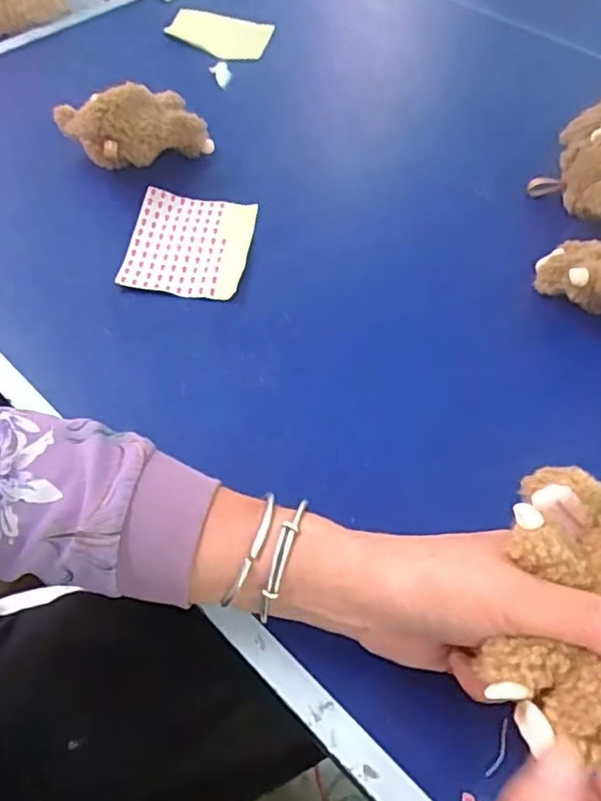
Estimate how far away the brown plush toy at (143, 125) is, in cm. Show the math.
Opposite edges: (53, 109), (213, 150)
Physical span ≈ 15.1 cm
Span in pixels = √((213 - 53)² + (150 - 109)²) = 165 px
Focal length ≈ 610 px
Depth = focal length × physical span / span in pixels = 610 × 15.1 / 165 = 55.8 cm
